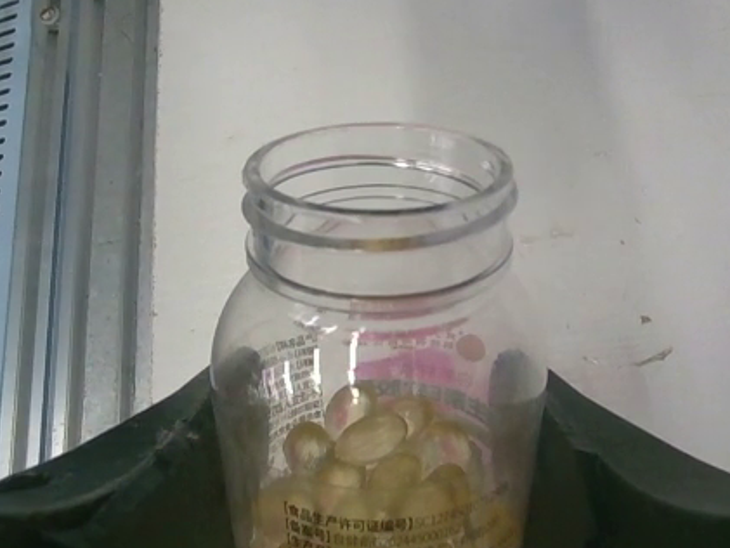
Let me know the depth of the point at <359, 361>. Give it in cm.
8.0 cm
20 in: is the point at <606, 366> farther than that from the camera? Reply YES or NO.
NO
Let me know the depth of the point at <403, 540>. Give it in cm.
8.6 cm
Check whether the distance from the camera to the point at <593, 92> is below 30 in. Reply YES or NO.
YES
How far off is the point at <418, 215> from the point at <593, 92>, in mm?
274 mm
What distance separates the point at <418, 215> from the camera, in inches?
2.8 in
